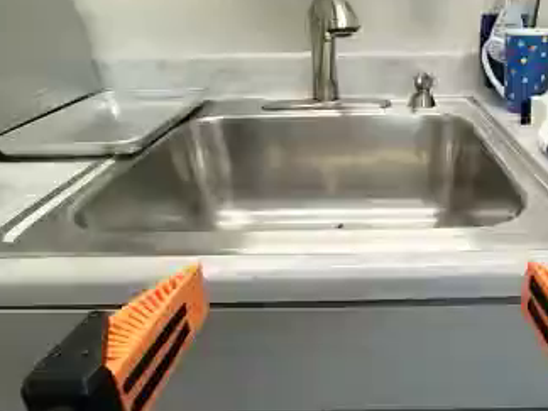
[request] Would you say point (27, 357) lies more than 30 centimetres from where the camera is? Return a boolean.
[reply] true
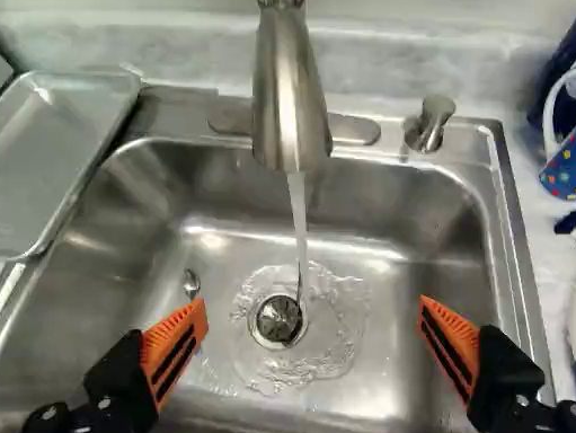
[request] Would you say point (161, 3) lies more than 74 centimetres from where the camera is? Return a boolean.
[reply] false
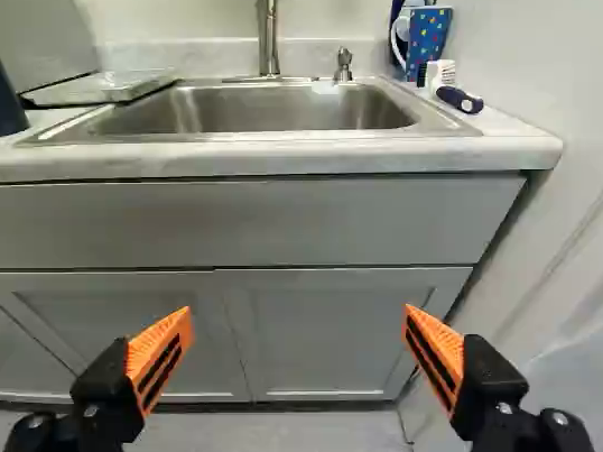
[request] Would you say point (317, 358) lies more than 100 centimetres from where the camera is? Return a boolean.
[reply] false
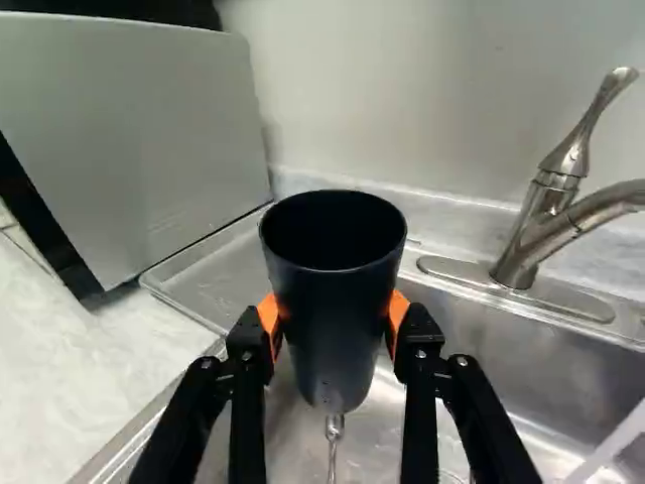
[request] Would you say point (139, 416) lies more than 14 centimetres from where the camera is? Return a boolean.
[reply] true
